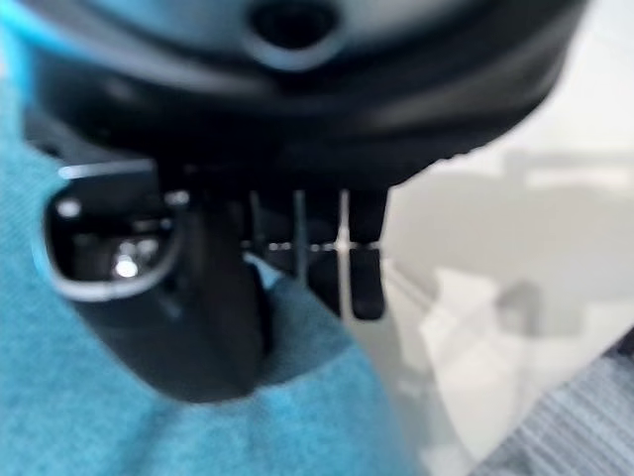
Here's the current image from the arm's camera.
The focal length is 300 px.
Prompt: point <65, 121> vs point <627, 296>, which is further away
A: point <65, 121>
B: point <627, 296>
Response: B

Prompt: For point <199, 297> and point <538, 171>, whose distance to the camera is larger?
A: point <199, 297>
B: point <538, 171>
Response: B

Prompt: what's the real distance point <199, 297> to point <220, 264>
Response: 0.9 cm

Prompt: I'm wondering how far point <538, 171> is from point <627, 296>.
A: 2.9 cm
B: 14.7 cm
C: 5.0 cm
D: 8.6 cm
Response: D

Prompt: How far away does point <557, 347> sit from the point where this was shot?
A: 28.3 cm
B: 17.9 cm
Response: B

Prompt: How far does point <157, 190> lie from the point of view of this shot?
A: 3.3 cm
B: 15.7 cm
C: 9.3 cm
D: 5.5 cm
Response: D

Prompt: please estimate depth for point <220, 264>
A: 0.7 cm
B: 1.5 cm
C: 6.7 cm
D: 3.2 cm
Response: C

